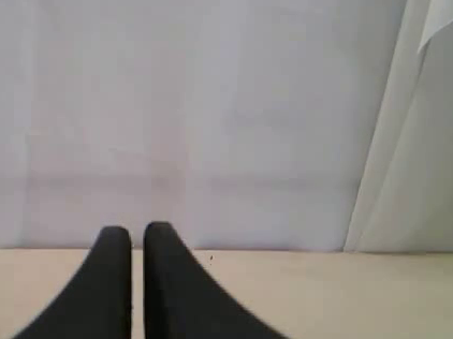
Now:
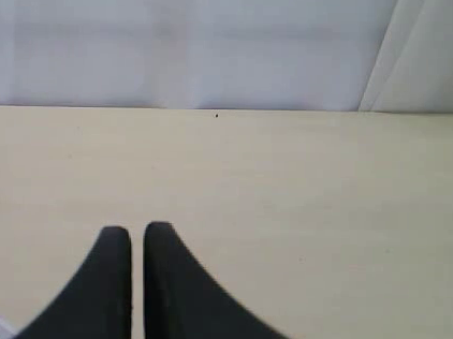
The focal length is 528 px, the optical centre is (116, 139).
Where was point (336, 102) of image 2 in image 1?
[322, 243]
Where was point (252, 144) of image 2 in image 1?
[245, 289]
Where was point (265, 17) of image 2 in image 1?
[251, 169]
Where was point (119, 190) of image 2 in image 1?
out of view
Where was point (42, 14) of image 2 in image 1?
[51, 168]
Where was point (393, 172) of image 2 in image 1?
[376, 320]
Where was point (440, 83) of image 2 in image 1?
[416, 226]
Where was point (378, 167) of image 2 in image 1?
[362, 316]
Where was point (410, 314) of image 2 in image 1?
out of view
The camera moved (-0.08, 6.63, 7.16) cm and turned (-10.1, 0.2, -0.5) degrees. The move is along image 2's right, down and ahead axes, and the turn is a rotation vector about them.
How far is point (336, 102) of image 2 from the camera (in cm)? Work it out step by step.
Same point in image 1: (322, 243)
Lens distortion: small
With the camera's turn undone = (322, 243) rotated by (10.1, -0.2, 0.5) degrees = (316, 150)
Disparity in y = 150 - 102 = 48 px
Pixels from centre = 150 - 139 = 11 px
Depth = (focal length * move down - pixels from centre * move ahead) / disparity = (528 * 6.63 - 11 * 7.16) / 48 = (3500.64 - 78.76) / 48 = 3421.88 / 48 = 71.3 cm
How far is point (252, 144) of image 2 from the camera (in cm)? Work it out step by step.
Same point in image 1: (245, 289)
Lens distortion: small
With the camera's turn undone = (245, 289) rotated by (10.1, -0.2, 0.5) degrees = (238, 193)
Disparity in y = 193 - 144 = 49 px
Pixels from centre = 193 - 139 = 54 px
Depth = (focal length * move down - pixels from centre * move ahead) / disparity = (528 * 6.63 - 54 * 7.16) / 49 = (3500.64 - 386.64) / 49 = 3114 / 49 = 63.6 cm
